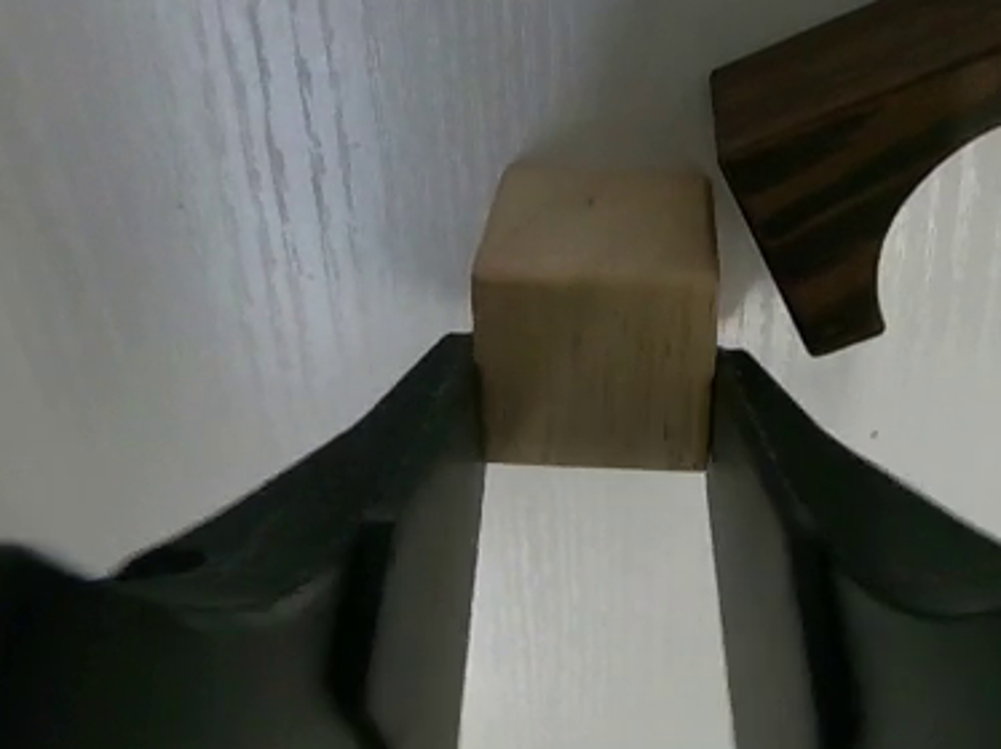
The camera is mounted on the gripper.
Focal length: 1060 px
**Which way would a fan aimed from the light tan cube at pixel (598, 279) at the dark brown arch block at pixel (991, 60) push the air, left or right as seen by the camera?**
right

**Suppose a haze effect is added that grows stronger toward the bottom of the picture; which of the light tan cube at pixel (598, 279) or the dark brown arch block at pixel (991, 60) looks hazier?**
the light tan cube

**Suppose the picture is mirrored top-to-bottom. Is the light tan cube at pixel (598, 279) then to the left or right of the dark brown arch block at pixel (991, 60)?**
left

